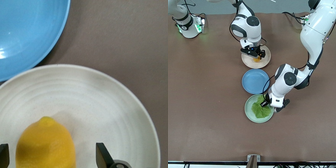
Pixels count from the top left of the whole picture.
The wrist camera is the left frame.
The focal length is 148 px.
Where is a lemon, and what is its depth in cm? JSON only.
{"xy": [46, 154], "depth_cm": 13.6}
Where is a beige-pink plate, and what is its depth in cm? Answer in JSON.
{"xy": [99, 99], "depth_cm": 17.2}
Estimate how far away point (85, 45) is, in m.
0.186
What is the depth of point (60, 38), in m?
0.186
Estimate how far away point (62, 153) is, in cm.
14.0
